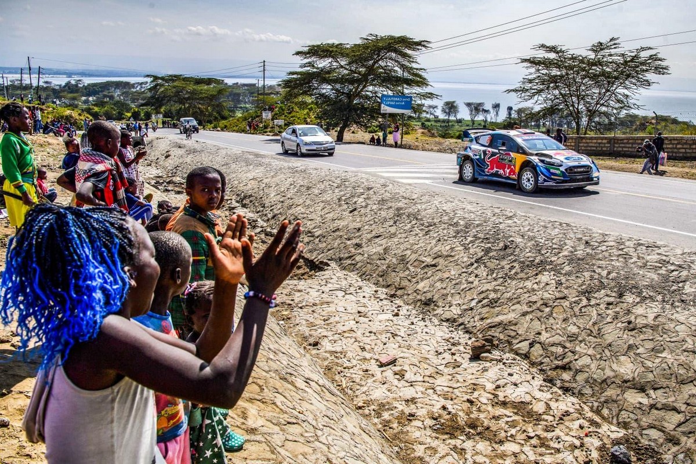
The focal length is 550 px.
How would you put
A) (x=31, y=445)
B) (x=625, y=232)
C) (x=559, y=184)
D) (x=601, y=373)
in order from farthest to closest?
(x=559, y=184)
(x=625, y=232)
(x=601, y=373)
(x=31, y=445)

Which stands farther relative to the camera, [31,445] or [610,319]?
[610,319]

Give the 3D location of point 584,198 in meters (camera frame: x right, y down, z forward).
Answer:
(5.91, -0.83, 13.78)

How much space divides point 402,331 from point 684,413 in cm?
322

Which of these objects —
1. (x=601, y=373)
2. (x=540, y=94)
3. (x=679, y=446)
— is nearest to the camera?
(x=679, y=446)

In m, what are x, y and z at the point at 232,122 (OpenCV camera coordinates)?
(-13.63, -12.88, 64.94)

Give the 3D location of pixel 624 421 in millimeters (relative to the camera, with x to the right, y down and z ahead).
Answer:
(2530, 1730, 5035)

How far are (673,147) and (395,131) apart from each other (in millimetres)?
14705

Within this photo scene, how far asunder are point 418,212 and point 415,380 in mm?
4703

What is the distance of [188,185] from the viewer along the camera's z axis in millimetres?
4102

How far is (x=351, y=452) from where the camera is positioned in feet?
13.2

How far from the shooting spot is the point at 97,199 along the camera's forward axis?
15.3 feet

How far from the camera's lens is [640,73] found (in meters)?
33.7

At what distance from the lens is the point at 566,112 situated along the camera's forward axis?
37.9 metres

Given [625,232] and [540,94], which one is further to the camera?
[540,94]

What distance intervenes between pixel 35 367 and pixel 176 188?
13.5 metres

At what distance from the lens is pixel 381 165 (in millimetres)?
21391

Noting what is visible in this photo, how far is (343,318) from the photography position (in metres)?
7.55

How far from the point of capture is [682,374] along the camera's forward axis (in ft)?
16.8

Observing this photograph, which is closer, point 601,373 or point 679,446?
point 679,446

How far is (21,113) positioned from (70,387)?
5.06m

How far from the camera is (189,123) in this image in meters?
39.0

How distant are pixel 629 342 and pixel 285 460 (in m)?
3.89
